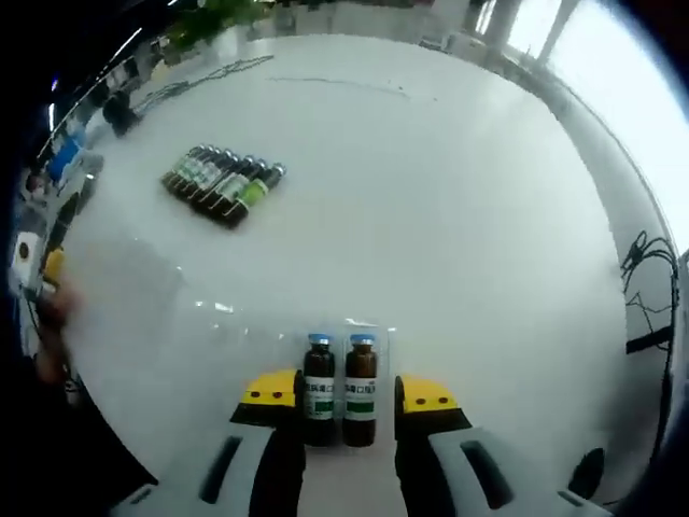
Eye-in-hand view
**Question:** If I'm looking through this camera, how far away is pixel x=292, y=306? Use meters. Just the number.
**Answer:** 0.147

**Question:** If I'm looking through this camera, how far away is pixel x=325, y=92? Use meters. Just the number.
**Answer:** 0.272

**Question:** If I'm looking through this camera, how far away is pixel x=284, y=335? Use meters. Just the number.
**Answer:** 0.139

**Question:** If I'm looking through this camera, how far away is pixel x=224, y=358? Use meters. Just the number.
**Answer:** 0.128

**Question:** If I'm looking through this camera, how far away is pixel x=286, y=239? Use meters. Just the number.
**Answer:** 0.166

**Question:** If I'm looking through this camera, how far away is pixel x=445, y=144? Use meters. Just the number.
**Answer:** 0.229

